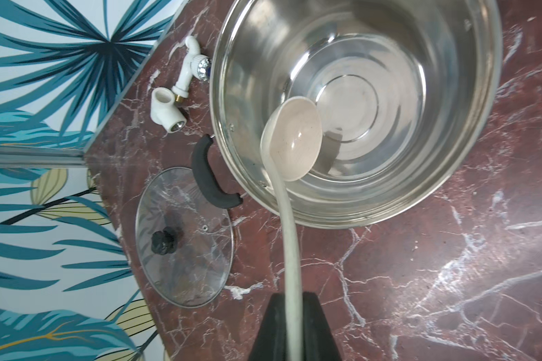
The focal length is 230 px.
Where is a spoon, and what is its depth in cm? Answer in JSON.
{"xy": [291, 138], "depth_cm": 25.8}
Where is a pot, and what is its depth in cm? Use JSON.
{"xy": [380, 41], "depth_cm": 29.4}
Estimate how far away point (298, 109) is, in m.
0.245
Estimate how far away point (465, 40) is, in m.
0.188
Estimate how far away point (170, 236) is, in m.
0.402
